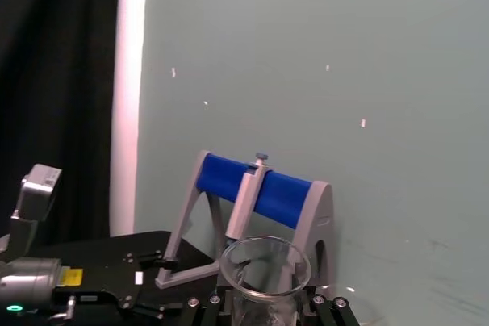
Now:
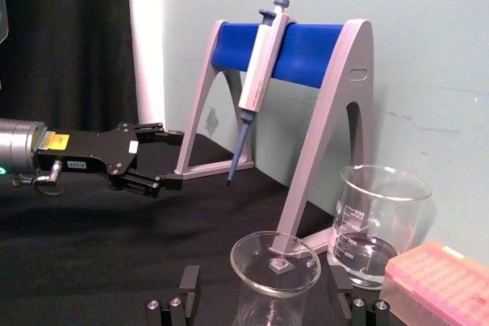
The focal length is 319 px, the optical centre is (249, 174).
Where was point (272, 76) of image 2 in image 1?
[254, 210]
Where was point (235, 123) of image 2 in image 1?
[209, 228]
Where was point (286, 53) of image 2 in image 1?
[265, 194]
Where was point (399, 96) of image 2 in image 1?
[352, 229]
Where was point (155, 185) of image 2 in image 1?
[160, 316]
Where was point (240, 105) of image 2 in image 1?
[228, 233]
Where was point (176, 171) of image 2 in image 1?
[157, 280]
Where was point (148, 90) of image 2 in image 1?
[120, 186]
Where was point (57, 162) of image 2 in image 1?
[72, 298]
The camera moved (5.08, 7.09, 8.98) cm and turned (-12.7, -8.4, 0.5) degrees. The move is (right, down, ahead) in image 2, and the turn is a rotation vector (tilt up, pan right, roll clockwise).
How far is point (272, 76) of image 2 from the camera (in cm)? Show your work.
Same point in image 1: (254, 210)
Lens distortion: small
Corrected for the turn = (254, 210) rotated by (12.7, 8.4, -0.5) degrees = (301, 139)
Shift in y = 139 - 76 = 63 px
Pixels from centre = 139 - 174 = -35 px
Depth = (focal length × move down - pixels from centre × move ahead) / shift = (319 × 7.09 - (-35) × 8.98) / 63 = (2261.71 - (-314.3)) / 63 = 2576.01 / 63 = 40.9 cm
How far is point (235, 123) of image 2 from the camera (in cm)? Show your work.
Same point in image 1: (209, 228)
Lens distortion: small
Corrected for the turn = (209, 228) rotated by (12.7, 8.4, -0.5) degrees = (257, 157)
Shift in y = 157 - 123 = 34 px
Pixels from centre = 157 - 174 = -17 px
Depth = (focal length × move down - pixels from centre × move ahead) / shift = (319 × 7.09 - (-17) × 8.98) / 34 = (2261.71 - (-152.66)) / 34 = 2414.37 / 34 = 71.0 cm
